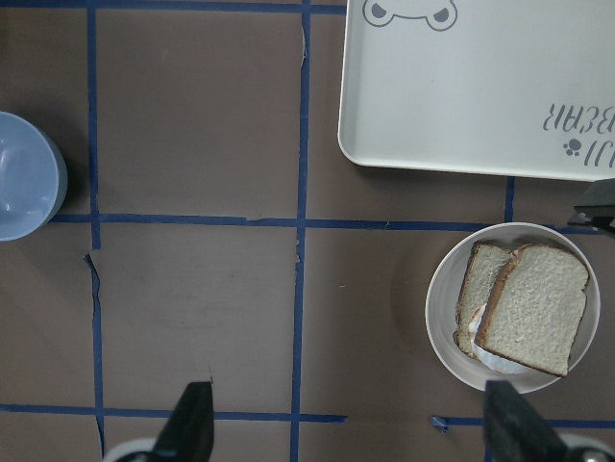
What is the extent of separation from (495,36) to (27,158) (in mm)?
541

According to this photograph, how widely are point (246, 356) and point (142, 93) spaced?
327mm

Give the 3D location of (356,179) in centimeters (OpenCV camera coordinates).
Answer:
(5.4, -6.1, 51.3)

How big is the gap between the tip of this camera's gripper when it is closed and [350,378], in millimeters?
397

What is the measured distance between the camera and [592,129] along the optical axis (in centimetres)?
50.5

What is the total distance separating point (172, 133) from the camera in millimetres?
509

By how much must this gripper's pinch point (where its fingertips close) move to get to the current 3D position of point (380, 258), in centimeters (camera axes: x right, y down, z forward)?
(7.0, -2.7, 36.2)

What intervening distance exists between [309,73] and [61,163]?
0.960ft

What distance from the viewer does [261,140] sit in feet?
1.670

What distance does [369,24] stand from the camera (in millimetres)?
493

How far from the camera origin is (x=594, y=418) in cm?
54.5

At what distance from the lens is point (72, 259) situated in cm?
52.4

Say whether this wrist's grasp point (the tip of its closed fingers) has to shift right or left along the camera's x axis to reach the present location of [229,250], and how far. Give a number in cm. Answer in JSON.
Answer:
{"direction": "left", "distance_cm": 10.7}

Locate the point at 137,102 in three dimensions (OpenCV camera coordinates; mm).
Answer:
(-195, -148, 505)

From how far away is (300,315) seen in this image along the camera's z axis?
1.737 feet

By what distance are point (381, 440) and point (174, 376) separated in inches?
10.35

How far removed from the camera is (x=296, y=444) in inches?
21.49

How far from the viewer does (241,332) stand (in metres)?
0.532

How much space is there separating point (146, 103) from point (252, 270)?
22.5 cm

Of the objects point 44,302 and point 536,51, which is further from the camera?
point 44,302

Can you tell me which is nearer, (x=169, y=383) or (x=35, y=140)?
(x=35, y=140)

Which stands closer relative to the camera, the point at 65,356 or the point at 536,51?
the point at 536,51

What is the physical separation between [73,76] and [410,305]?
1.537ft

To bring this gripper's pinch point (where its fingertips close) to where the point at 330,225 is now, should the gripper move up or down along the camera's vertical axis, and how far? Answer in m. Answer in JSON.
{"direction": "up", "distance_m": 0.066}

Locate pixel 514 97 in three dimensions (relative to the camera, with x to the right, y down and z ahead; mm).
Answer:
(230, -152, 501)
